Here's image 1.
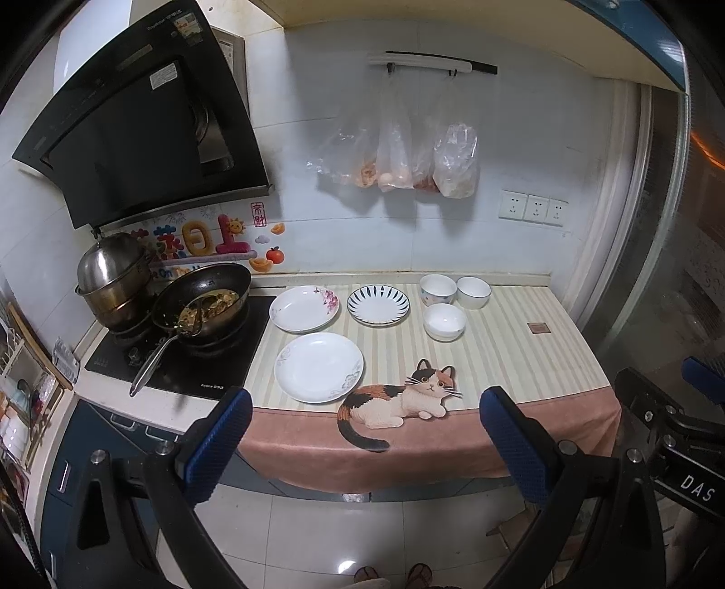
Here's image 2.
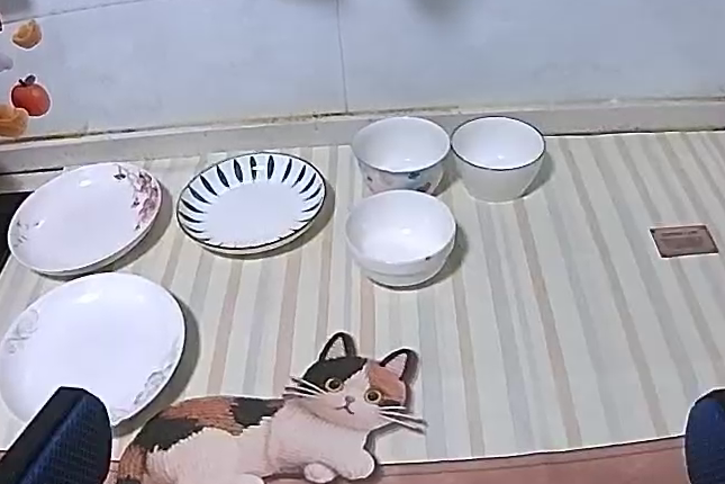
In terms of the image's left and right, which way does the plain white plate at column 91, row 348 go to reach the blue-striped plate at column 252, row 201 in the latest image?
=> Right.
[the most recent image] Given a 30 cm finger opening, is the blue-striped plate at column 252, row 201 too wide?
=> No.
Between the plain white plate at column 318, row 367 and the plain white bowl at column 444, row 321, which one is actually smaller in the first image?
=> The plain white bowl.
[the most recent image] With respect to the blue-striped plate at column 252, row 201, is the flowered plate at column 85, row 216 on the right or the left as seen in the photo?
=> Left.
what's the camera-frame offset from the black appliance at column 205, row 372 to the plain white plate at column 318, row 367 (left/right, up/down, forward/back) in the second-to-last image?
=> Right 29.7 cm; up 2.6 cm; forward 3.0 cm.
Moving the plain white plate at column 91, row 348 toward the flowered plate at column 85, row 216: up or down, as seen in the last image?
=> Up.
